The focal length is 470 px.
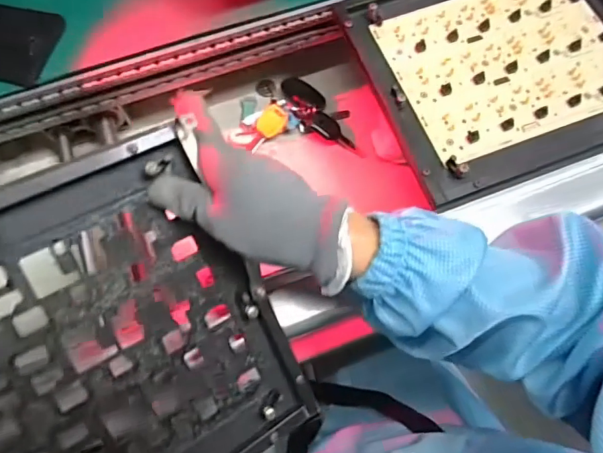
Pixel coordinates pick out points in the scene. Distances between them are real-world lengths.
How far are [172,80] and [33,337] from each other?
0.29m

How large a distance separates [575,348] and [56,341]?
0.32m

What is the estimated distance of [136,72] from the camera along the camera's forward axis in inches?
18.04

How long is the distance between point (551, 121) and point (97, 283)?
408 millimetres

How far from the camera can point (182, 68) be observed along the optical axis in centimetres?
47.3

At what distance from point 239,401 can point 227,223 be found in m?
0.14

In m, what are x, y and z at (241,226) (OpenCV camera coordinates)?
(-0.038, 0.000, 0.299)

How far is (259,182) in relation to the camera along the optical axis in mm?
304

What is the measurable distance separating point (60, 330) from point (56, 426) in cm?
5.8

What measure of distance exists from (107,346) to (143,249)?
66 mm

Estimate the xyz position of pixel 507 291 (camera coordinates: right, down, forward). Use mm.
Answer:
(124, 39, 288)

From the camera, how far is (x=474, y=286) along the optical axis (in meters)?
0.28

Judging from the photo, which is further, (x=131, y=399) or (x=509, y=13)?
(x=509, y=13)

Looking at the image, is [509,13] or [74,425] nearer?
[74,425]

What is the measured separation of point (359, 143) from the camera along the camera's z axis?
1.802 ft

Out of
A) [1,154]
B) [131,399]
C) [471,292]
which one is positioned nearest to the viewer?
[471,292]

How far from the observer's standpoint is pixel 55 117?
468 millimetres

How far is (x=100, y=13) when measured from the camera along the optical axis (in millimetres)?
465

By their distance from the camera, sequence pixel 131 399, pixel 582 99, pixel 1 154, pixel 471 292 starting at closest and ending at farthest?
pixel 471 292 → pixel 131 399 → pixel 582 99 → pixel 1 154

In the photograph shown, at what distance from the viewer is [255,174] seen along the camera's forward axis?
305 millimetres

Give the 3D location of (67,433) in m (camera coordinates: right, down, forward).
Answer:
(-0.145, 0.127, 0.298)

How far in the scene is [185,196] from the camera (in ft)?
1.01

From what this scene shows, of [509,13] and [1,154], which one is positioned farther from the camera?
[1,154]
